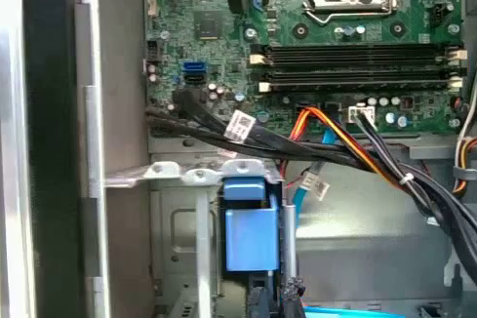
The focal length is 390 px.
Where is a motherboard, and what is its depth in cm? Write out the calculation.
Pixel: (280, 14)
Edge pixels: (145, 25), (461, 25)
Size in the image = 461 - 145 = 316 px
Actual size ~ 24.6 cm
Depth = focal length * actual size / size in the image = 390 * 24.6 / 316 = 30.4 cm
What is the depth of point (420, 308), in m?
0.317
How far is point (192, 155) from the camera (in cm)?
31.5
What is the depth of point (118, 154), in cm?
23.3
